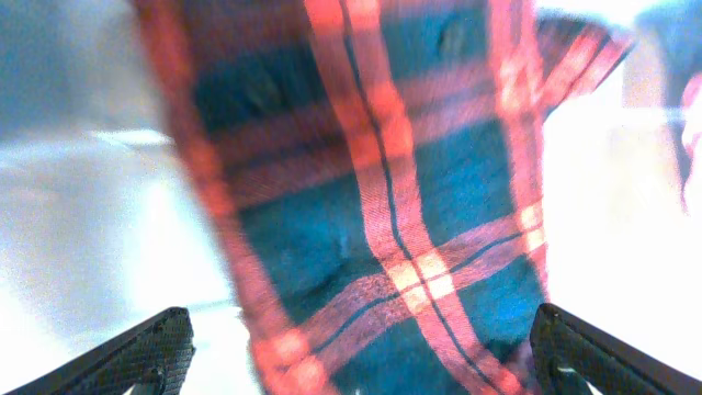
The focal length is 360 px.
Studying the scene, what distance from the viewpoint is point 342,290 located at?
234 mm

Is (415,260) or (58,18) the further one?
(415,260)

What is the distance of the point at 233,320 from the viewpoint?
0.22 metres

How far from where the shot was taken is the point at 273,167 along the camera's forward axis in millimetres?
212

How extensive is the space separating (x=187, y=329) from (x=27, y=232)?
0.15m

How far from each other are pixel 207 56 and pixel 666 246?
0.41 metres

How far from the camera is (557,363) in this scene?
0.273 feet

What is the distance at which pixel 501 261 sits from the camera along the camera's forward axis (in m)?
0.27

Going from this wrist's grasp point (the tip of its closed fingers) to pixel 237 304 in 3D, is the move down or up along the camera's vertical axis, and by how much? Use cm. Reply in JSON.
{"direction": "down", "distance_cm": 3.1}

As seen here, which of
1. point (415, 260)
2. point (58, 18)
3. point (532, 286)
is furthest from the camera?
point (532, 286)

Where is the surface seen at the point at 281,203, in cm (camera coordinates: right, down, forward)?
(-4.4, 0.3, 21.6)

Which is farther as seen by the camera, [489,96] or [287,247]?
[489,96]

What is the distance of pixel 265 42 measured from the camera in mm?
202

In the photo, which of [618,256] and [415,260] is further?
[618,256]

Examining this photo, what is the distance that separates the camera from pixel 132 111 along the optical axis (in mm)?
190

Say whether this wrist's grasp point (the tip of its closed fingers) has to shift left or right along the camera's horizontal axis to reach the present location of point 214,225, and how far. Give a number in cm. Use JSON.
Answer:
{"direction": "left", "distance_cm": 8.0}

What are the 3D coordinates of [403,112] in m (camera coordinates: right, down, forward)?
(0.032, -0.055, 0.230)

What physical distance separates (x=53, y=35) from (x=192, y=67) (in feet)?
0.21

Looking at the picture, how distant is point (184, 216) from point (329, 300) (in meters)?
0.10

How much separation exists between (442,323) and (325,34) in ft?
0.69

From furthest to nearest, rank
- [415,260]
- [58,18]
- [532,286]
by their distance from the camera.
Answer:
[532,286] > [415,260] > [58,18]

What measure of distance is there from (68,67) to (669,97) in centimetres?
43.4

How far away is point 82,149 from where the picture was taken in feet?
0.61

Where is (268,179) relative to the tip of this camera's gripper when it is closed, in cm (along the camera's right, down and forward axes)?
(-5.0, -4.5, 11.7)

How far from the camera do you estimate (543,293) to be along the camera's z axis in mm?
283

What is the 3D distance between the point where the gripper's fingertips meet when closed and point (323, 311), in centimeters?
14.3

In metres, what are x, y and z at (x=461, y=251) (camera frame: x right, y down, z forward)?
(0.078, 0.039, 0.256)
